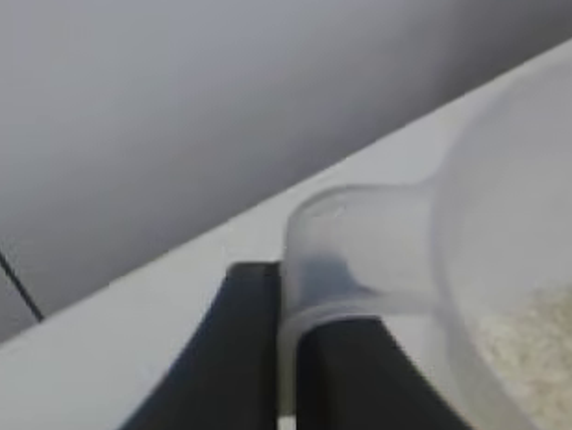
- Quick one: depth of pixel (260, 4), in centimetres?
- 45.1 centimetres
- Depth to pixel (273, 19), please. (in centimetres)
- 46.0 centimetres
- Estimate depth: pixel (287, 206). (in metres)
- 0.423 metres
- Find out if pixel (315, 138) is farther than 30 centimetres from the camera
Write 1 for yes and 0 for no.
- 1
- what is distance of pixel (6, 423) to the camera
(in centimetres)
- 38.3 centimetres
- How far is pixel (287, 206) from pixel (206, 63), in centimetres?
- 8.6 centimetres
